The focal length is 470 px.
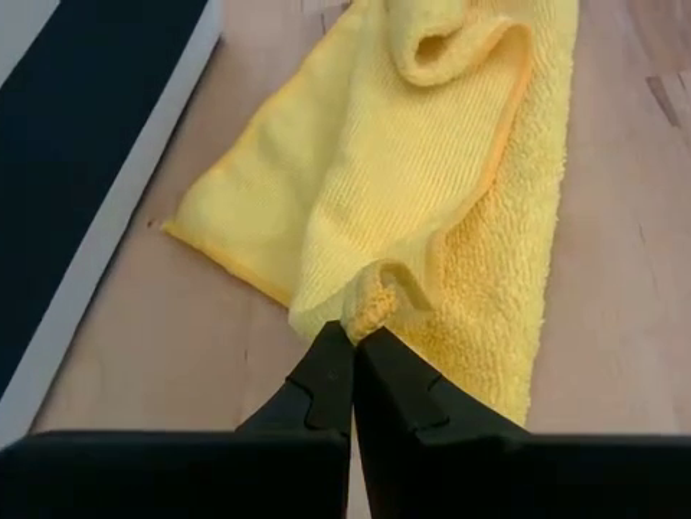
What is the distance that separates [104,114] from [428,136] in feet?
0.45

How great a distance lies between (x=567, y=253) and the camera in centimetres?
17.2

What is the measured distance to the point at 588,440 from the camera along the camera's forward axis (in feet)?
0.12

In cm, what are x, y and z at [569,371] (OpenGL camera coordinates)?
(7.0, -3.5, -15.3)

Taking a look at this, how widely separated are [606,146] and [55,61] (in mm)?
211

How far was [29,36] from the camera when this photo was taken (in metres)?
0.15

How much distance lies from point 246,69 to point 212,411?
19.2 cm

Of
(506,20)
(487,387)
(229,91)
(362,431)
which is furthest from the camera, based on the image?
(229,91)

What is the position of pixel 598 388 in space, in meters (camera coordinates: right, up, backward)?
(0.077, -0.040, -0.149)

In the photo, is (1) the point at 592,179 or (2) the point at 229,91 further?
(2) the point at 229,91

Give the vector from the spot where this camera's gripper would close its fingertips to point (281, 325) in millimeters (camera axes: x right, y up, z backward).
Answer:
(-27, -6, -73)

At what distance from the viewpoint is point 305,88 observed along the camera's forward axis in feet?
0.78

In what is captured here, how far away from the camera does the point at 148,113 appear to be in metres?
0.22

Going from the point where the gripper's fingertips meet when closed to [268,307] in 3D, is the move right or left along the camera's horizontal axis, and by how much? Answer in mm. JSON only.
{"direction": "left", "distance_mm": 33}

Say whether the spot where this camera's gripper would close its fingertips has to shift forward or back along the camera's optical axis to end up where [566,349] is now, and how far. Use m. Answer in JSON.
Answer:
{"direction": "forward", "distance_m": 0.046}

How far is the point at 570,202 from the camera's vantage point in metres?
0.18

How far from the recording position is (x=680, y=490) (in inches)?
1.47

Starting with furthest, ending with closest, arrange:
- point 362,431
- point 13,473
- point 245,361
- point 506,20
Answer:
point 506,20, point 245,361, point 362,431, point 13,473

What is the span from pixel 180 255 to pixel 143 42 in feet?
0.33

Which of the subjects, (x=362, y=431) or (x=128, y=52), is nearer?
(x=362, y=431)

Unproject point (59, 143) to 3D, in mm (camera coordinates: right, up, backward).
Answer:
(-109, 44, -169)

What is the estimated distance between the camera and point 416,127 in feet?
0.67

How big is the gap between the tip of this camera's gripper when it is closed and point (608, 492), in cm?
7.5

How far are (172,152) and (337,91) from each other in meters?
0.09

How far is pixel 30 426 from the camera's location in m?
0.18

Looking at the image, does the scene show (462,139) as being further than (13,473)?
Yes

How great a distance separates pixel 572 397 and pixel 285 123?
168 millimetres
